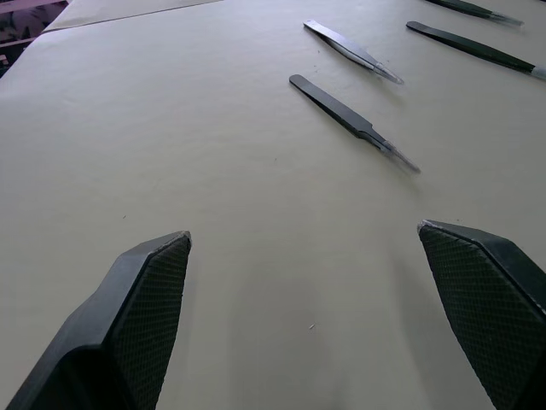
From the viewpoint of this photo, the spot at (237,307) is 4.2 inches away.
In this photo, of the spot at (336,254) and the spot at (296,108), the one closer to the camera is the spot at (336,254).
The camera sees the spot at (445,49) at a depth of 8.1 inches.
Taking depth into account, the spot at (363,261) and the spot at (296,108) are 4.0 inches apart.
From the lens, the spot at (126,196) is about 5.9 inches away.
